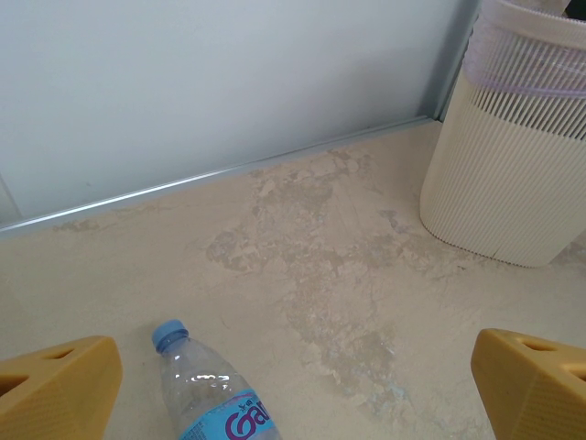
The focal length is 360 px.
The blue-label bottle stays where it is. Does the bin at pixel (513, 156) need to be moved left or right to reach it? Left
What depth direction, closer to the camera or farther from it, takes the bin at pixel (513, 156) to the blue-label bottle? Closer
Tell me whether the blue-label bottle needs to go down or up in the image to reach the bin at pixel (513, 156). Up
